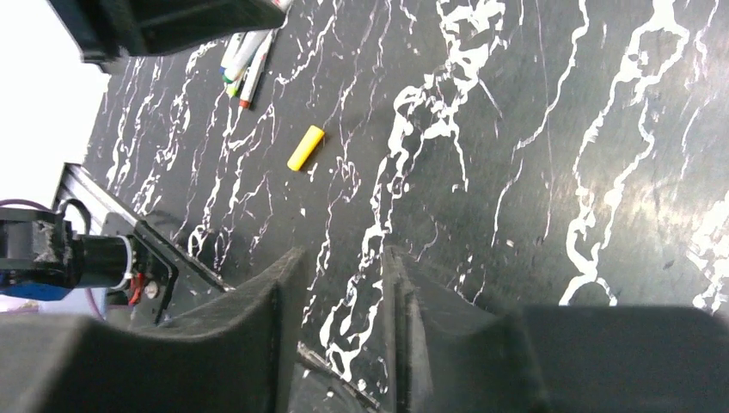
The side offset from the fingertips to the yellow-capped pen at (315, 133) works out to 30 millimetres left.
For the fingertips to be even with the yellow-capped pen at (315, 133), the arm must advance 165 millimetres.
